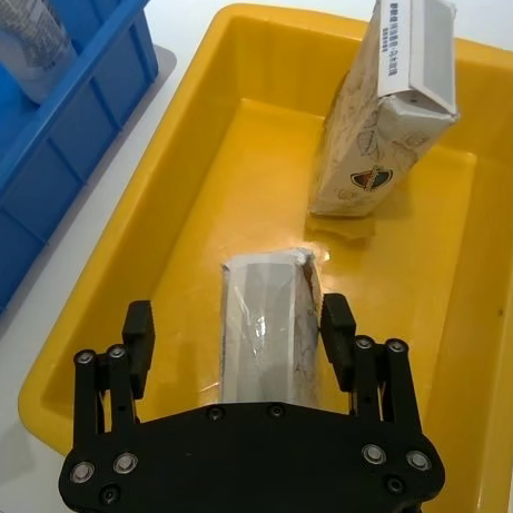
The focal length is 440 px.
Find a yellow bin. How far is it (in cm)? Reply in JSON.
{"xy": [441, 257], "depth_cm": 24.7}
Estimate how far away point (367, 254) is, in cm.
25.1
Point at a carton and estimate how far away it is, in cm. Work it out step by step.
Pixel: (269, 335)
Edge pixels: (223, 324), (318, 327)
Size in pixels = sqrt((318 - 223)^2 + (327 - 324)^2) = 95 px
Physical size: about 3.3 cm
Distance = focal length * physical size / size in pixels = 440 * 3.3 / 95 = 15.3 cm
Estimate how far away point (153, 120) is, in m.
0.310
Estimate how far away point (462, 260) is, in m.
0.238
